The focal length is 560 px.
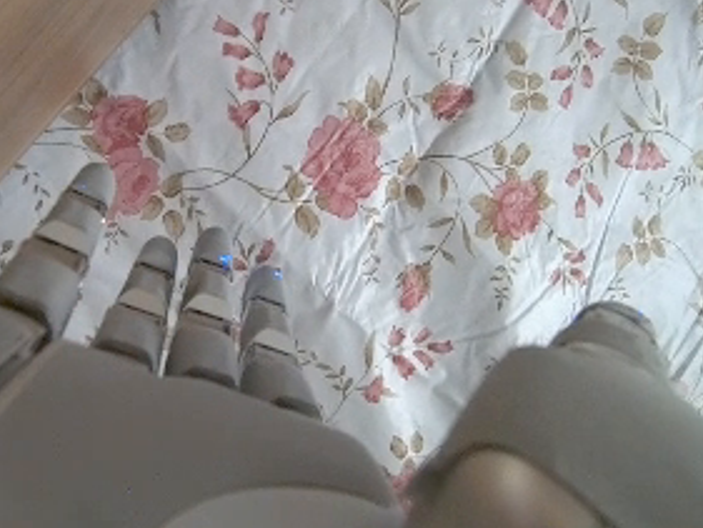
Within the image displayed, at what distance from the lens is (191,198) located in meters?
0.477

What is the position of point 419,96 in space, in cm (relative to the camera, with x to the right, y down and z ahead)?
(6.0, -14.8, 54.1)

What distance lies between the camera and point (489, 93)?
0.558 metres

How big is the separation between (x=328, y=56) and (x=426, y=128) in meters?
0.115

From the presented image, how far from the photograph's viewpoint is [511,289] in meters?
0.574

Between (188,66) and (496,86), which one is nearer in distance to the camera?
(188,66)

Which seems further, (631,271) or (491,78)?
(631,271)

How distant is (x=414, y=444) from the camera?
57.0 cm

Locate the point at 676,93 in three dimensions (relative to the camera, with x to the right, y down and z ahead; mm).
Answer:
(322, -161, 622)

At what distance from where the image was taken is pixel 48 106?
37.9cm

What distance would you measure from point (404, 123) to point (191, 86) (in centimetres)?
20.2

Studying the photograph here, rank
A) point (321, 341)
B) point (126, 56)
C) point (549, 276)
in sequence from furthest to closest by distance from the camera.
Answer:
point (549, 276) > point (321, 341) > point (126, 56)

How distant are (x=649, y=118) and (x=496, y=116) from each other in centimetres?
16.8

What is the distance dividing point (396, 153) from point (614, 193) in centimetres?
23.4

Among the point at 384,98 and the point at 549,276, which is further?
the point at 549,276

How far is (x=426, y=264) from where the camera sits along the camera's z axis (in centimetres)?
55.6

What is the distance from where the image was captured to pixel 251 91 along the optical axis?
0.482m

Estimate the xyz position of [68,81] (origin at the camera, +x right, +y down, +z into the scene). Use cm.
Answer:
(-21.0, -12.5, 38.1)

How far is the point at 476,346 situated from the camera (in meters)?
0.574

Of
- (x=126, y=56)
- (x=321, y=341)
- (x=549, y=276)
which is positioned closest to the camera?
(x=126, y=56)

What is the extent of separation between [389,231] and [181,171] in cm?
20.3

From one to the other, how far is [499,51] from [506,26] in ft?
0.075

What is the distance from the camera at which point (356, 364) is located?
0.539 metres
